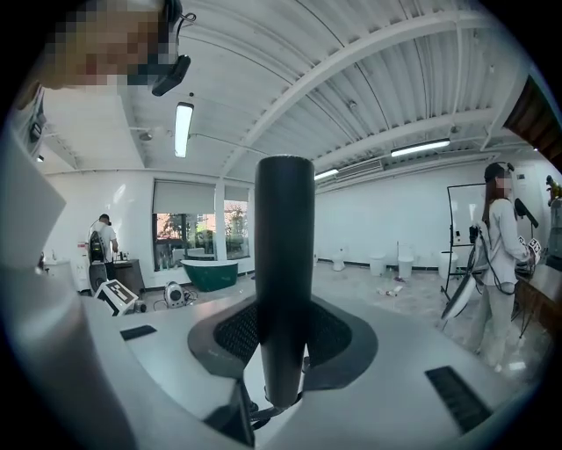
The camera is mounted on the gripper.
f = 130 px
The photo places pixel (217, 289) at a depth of 2.5 m.
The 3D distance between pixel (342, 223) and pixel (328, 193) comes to 1.1 m.
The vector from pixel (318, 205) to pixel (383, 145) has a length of 2.8 m.
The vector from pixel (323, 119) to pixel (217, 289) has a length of 3.7 m.
